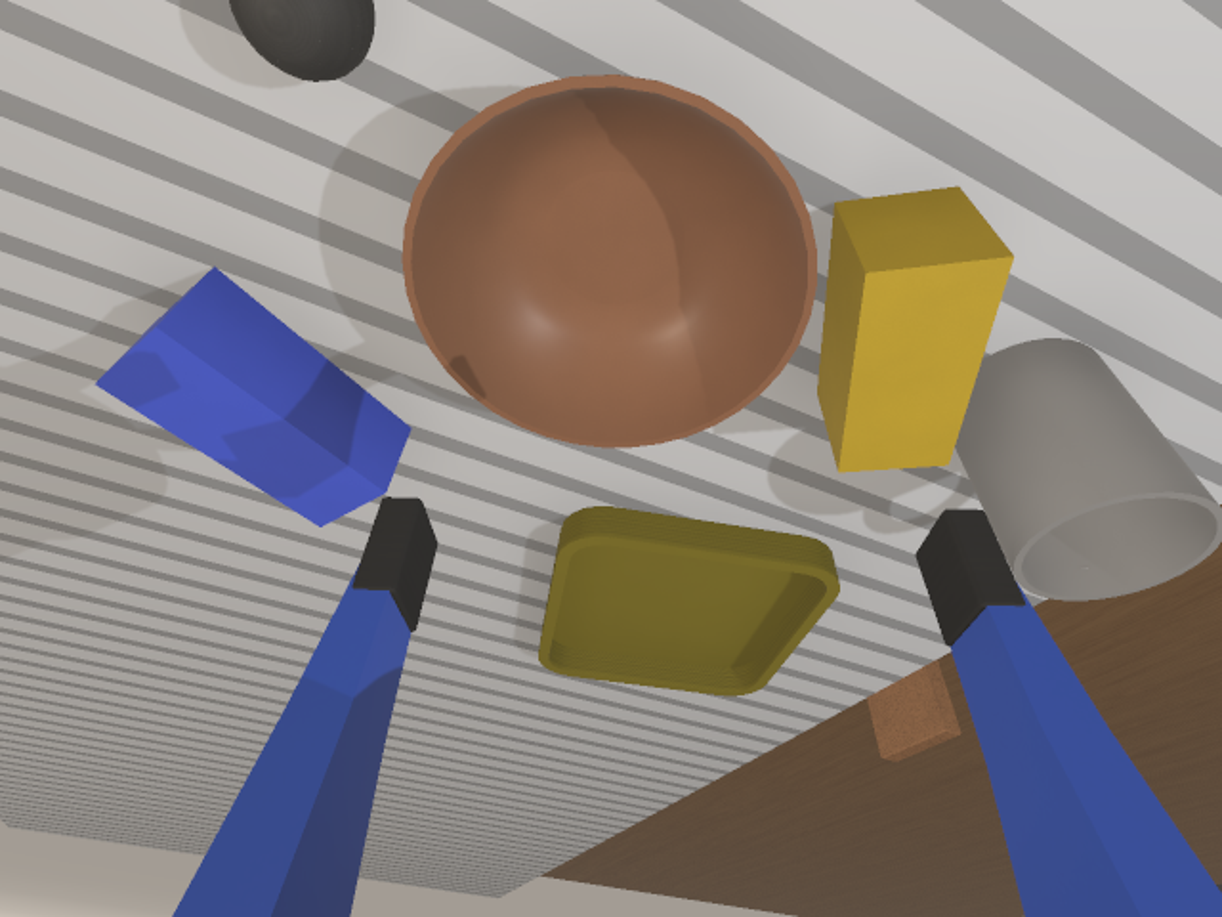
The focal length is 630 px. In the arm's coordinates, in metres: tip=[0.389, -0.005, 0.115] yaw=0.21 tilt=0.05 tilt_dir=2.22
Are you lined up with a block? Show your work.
Block: at (905, 325)
Where the gripper would land: (668, 187)
Gap right in the picture ~ 0.082 m
Gap up in the picture ~ -0.026 m
Picture right, in the arm's axes = (cos(yaw), sin(yaw)) = (cos(0.21), sin(0.21)) = (0.978, 0.208)
Picture up, in the arm's axes = (-sin(yaw), cos(yaw)) = (-0.208, 0.978)
Move = gap right * picture right + gap up * picture up = 0.082 * (0.978, 0.208) + (-0.026) * (-0.208, 0.978) = (0.086, -0.008) m
Goal = tip + move = (0.389, -0.005) + (0.086, -0.008) = (0.475, -0.013) m
Distance to move = sqrt(0.086**2 + (-0.008)**2) = 0.086 m
Lined up (within 0.02 m)? 0.086 >= 0.02, so no
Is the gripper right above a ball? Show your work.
Ball: at (308, 35)
Where the gripper would land: (668, 187)
Gap right in the picture ~ -0.105 m
Gap up in the picture ~ 0.055 m
Picture right, in the arm's axes = (cos(yaw), sin(yaw)) = (cos(0.21), sin(0.21)) = (0.978, 0.208)
Picture up, in the arm's axes = (-sin(yaw), cos(yaw)) = (-0.208, 0.978)
Move = gap right * picture right + gap up * picture up = -0.105 * (0.978, 0.208) + 0.055 * (-0.208, 0.978) = (-0.114, 0.032) m
Goal = tip + move = (0.389, -0.005) + (-0.114, 0.032) = (0.275, 0.027) m
Distance to move = sqrt((-0.114)**2 + 0.032**2) = 0.118 m
Lined up (within 0.02 m)? 0.118 >= 0.02, so no
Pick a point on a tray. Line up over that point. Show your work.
Tray: at (680, 600)
Where the gripper would land: (668, 187)
Gap right in the picture ~ 0.025 m
Gap up in the picture ~ -0.289 m
Picture right, in the arm's axes = (cos(yaw), sin(yaw)) = (cos(0.21), sin(0.21)) = (0.978, 0.208)
Picture up, in the arm's axes = (-sin(yaw), cos(yaw)) = (-0.208, 0.978)
Move = gap right * picture right + gap up * picture up = 0.025 * (0.978, 0.208) + (-0.289) * (-0.208, 0.978) = (0.085, -0.277) m
Goal = tip + move = (0.389, -0.005) + (0.085, -0.277) = (0.474, -0.282) m
Distance to move = sqrt(0.085**2 + (-0.277)**2) = 0.290 m
Lined up before the move (within 0.02 m)? 0.290 >= 0.02, so no
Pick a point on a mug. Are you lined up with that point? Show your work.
Mug: at (1074, 461)
Where the gripper would land: (668, 187)
Gap right in the picture ~ 0.154 m
Gap up in the picture ~ -0.072 m
Picture right, in the arm's axes = (cos(yaw), sin(yaw)) = (cos(0.21), sin(0.21)) = (0.978, 0.208)
Picture up, in the arm's axes = (-sin(yaw), cos(yaw)) = (-0.208, 0.978)
Move = gap right * picture right + gap up * picture up = 0.154 * (0.978, 0.208) + (-0.072) * (-0.208, 0.978) = (0.166, -0.038) m
Goal = tip + move = (0.389, -0.005) + (0.166, -0.038) = (0.555, -0.043) m
Distance to move = sqrt(0.166**2 + (-0.038)**2) = 0.170 m
Lined up (within 0.02 m)? 0.170 >= 0.02, so no
